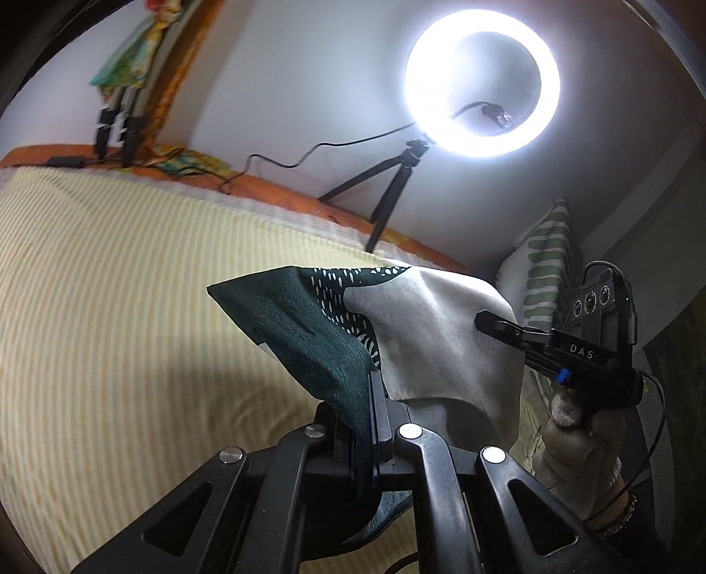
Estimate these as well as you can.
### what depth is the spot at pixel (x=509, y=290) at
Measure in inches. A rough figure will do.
29in or so.

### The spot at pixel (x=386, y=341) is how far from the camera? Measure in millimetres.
Approximately 192mm.

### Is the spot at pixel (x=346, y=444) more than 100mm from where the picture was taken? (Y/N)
N

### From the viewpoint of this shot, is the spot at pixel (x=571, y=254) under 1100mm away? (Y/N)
Y

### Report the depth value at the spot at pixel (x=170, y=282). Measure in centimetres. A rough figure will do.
About 20cm from the camera.

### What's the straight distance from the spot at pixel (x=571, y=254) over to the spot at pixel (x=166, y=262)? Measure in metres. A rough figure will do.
Best guess: 1.08m.

